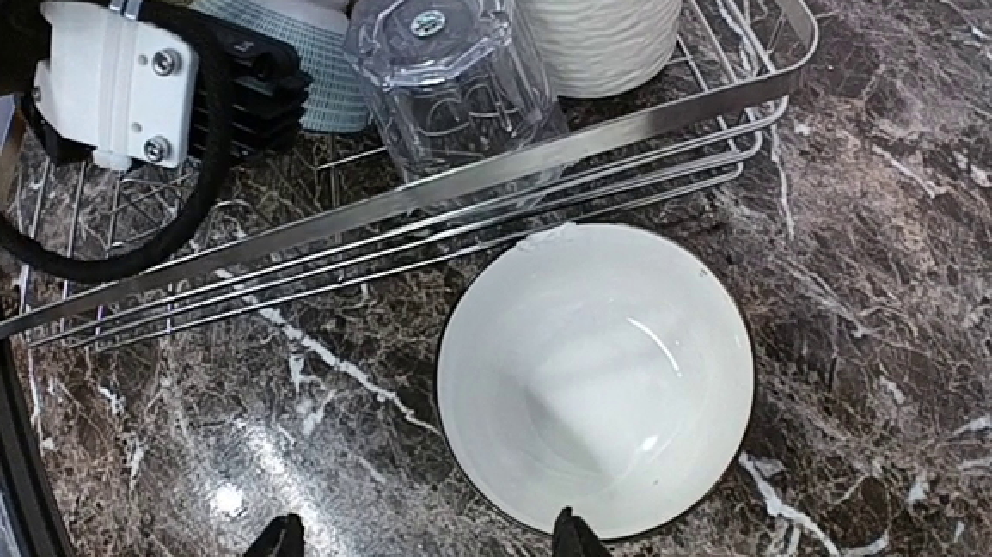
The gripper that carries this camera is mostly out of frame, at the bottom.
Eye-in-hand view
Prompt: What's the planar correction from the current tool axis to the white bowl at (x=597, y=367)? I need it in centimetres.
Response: right by 6.8 centimetres / down by 5.5 centimetres

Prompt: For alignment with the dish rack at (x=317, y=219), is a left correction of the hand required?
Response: yes

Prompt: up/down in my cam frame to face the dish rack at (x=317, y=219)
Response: up

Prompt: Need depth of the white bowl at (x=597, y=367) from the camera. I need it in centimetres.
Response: about 22.8 centimetres

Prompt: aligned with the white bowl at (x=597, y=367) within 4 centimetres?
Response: no

